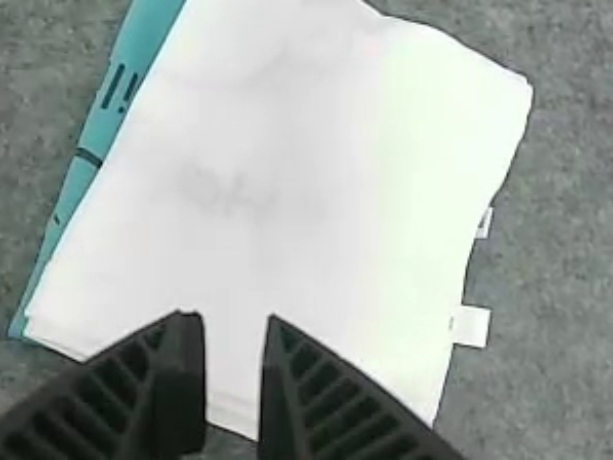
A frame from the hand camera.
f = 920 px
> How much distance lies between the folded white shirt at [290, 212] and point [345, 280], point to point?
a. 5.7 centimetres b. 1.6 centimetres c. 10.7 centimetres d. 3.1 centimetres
d
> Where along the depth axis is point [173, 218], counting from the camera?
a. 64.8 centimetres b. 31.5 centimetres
b
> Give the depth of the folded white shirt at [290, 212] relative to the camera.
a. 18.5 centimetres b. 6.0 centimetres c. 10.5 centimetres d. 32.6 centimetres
d
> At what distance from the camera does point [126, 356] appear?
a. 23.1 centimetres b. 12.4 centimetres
b
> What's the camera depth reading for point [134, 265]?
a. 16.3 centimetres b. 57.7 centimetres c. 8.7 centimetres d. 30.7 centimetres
d
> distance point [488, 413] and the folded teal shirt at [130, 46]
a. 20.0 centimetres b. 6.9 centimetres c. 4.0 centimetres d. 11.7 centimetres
a
